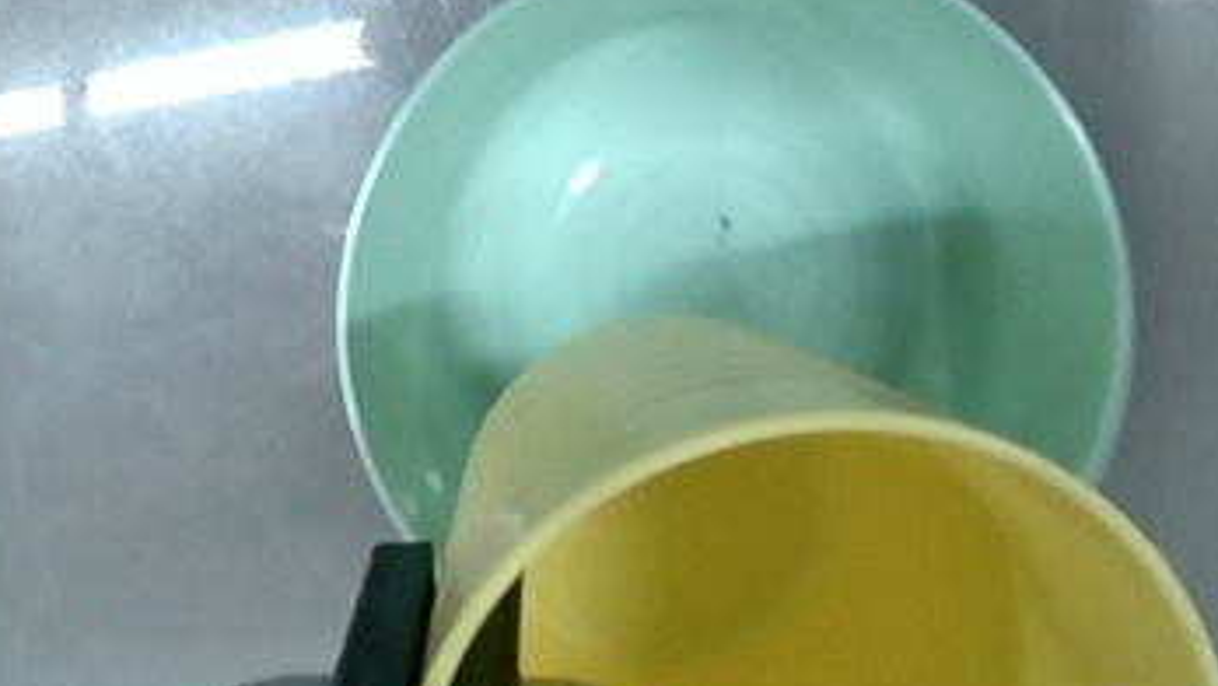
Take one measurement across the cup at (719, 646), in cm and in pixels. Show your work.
Actual size ≈ 7.6 cm
Edges: (427, 653), (1204, 635)
Size in the image = √((1204 − 427)² + (653 − 635)²) = 777 px
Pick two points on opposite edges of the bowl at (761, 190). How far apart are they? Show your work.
Actual size ≈ 13.1 cm
Edges: (346, 260), (1108, 183)
Size in the image = √((1108 − 346)² + (260 − 183)²) = 766 px
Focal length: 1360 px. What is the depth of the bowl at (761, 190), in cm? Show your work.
Depth = focal length × actual size / size in the image = 1360 × 13.1 / 766 = 23.3 cm
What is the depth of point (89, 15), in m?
0.254
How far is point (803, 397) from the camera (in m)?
0.142
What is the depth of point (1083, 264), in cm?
23.0
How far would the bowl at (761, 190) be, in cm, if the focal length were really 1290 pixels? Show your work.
Depth = focal length × actual size / size in the image = 1290 × 13.1 / 766 = 22.1 cm
